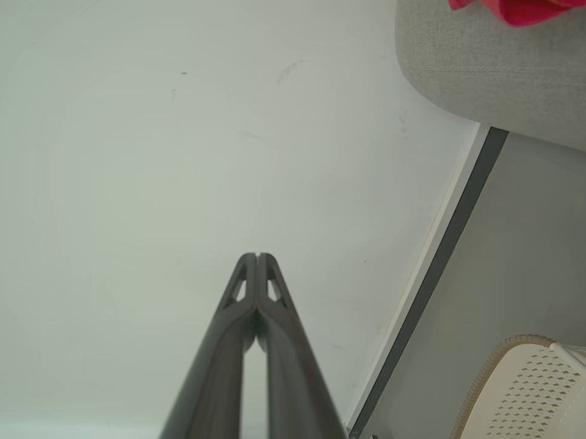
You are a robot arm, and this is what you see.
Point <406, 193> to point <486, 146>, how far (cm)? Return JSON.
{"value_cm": 16.7}

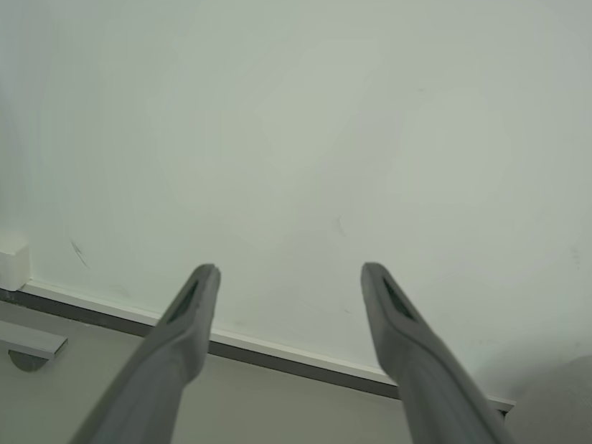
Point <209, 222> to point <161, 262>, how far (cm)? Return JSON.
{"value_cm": 13.8}

